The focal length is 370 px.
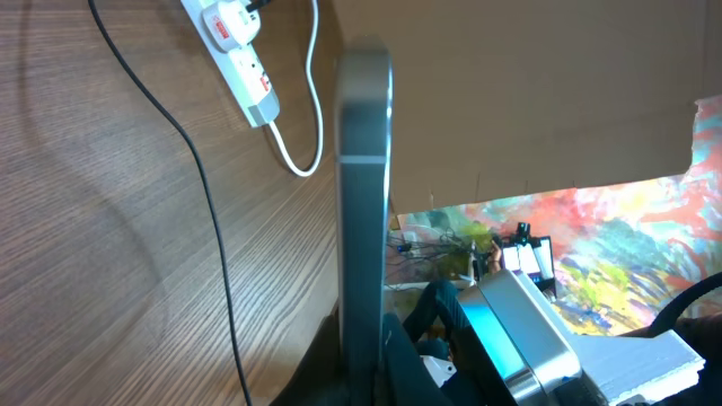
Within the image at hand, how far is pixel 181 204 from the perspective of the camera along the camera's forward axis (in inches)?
14.59

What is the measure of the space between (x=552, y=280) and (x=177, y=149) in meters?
2.460

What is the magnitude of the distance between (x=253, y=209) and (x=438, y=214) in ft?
6.951

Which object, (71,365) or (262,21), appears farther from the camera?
(262,21)

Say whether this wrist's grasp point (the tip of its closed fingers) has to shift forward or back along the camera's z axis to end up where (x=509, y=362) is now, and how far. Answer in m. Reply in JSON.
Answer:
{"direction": "forward", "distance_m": 0.025}

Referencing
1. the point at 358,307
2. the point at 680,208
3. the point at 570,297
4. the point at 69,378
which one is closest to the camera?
the point at 358,307

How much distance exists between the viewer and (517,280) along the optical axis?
13.6 centimetres

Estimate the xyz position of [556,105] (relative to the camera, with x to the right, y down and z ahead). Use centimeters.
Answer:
(40.8, -20.6, 75.9)

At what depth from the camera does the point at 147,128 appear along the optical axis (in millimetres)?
347

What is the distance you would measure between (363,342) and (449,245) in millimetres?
2484

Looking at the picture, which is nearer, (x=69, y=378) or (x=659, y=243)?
(x=69, y=378)

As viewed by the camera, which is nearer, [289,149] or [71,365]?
[71,365]

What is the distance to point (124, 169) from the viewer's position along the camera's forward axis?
321mm

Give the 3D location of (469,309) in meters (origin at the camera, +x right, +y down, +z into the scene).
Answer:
(0.041, 0.040, 0.139)

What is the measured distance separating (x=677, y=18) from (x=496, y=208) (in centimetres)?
180.1

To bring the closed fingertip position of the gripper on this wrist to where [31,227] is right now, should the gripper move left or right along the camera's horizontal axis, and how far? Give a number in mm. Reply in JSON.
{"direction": "left", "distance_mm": 231}

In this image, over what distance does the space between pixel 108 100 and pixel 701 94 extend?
0.949m

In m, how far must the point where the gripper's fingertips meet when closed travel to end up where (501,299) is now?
0.065

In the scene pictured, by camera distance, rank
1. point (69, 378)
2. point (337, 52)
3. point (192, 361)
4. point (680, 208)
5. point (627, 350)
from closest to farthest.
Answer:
point (627, 350)
point (69, 378)
point (192, 361)
point (337, 52)
point (680, 208)

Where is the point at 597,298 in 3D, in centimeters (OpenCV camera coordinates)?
(161.0, 64.5, 247.6)

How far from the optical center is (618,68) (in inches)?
27.63

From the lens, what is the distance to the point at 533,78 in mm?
749

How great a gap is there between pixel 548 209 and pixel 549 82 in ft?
5.870

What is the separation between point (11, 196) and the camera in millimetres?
246

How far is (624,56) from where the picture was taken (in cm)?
69.1

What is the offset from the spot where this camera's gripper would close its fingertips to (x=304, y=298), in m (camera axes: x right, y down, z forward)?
(-0.087, 0.109, 0.458)

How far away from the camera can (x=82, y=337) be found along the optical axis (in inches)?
10.81
